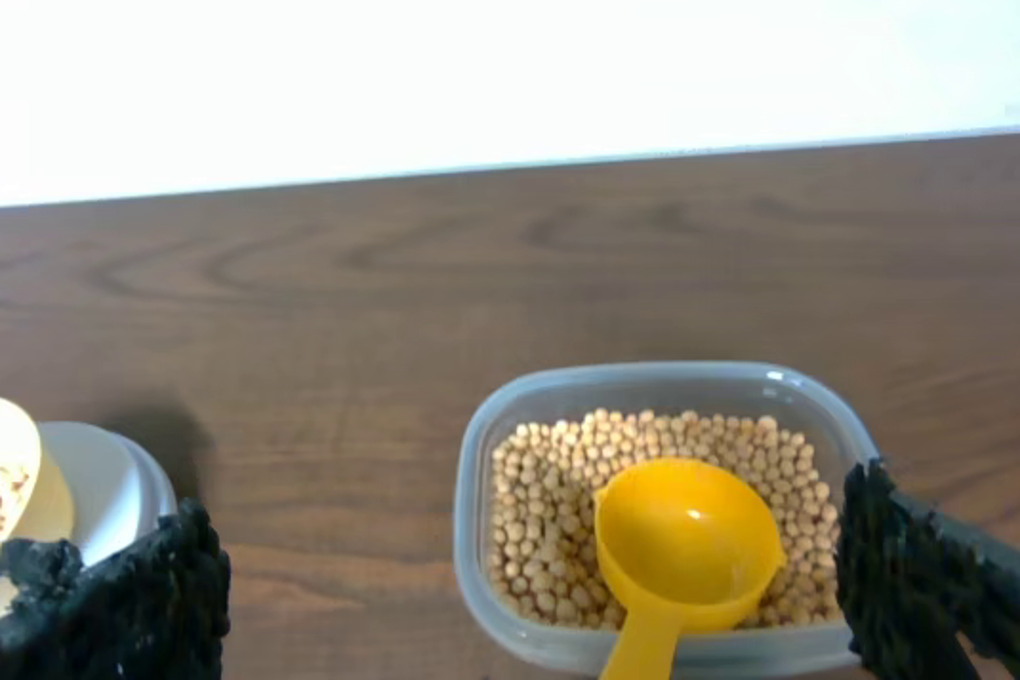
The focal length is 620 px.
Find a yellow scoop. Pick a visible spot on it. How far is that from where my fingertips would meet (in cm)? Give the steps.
Where the fingertips would meet: pixel (509, 560), depth ~ 9.5 cm
Yellow scoop: pixel (693, 559), depth ~ 23.7 cm
Ahead = object depth - fingertip depth = 23.7 - 9.5 = 14.2 cm
Right of the fingertips ~ 7.0 cm
Down from the fingertips ~ 5.2 cm
Total distance = sqrt(ahead**2 + right**2 + down**2) = sqrt(14.2**2 + 7.0**2 + 5.2**2) = 16.7 cm
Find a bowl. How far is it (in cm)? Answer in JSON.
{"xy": [734, 387], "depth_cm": 27.1}
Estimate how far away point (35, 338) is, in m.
0.430
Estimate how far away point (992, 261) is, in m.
0.406
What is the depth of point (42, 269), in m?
0.481
